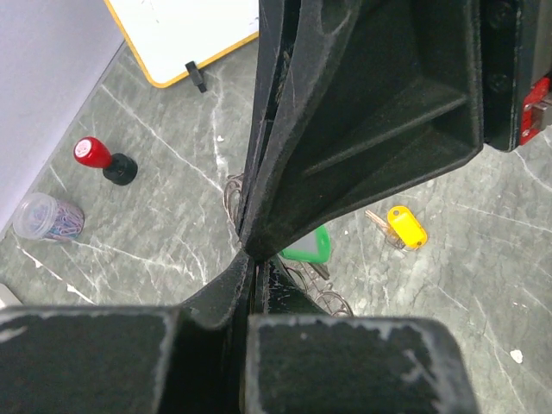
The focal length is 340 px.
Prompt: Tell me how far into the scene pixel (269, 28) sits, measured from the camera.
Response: 89 millimeters

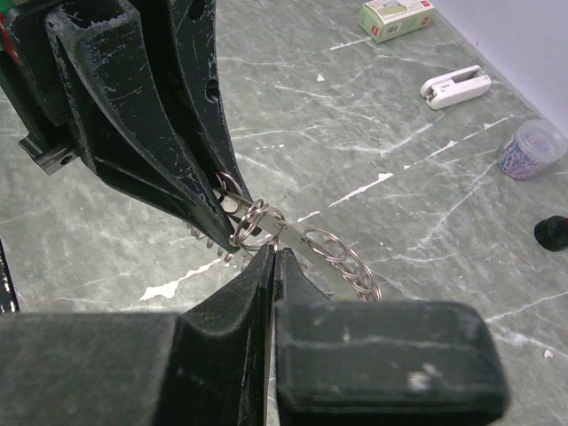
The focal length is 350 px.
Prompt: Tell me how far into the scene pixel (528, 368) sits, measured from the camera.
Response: 360 millimeters

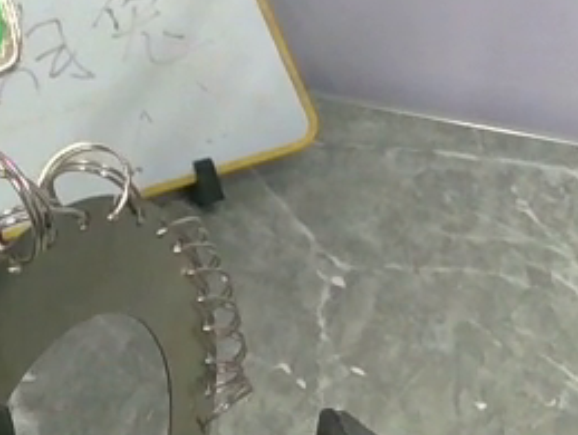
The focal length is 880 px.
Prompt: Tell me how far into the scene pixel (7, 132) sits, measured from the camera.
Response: 575 millimeters

